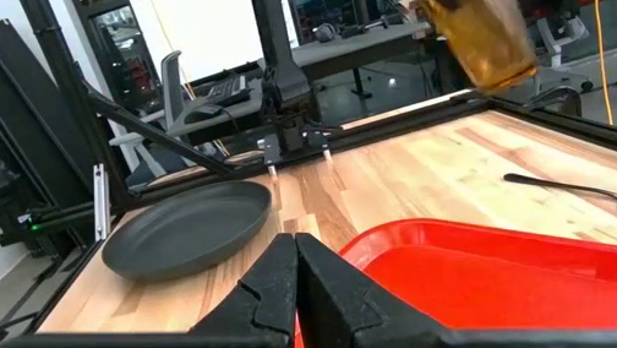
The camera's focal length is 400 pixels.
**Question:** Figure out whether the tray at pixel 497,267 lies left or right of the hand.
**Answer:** right

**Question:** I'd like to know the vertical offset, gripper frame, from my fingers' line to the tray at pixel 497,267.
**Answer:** down 14 centimetres

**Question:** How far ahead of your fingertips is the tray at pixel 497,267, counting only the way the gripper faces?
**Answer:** 20 centimetres

